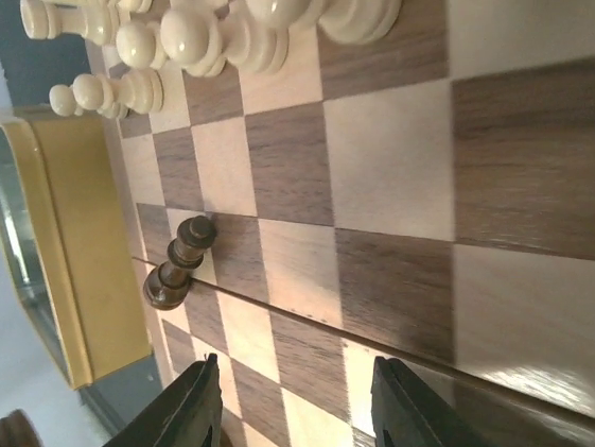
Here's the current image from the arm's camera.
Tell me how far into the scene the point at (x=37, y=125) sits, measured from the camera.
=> Estimated at 8.9 inches.
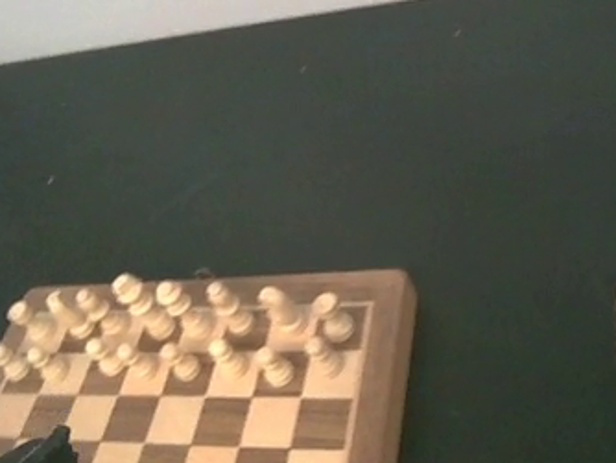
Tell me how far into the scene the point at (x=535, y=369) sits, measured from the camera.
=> Estimated at 15.5 inches.
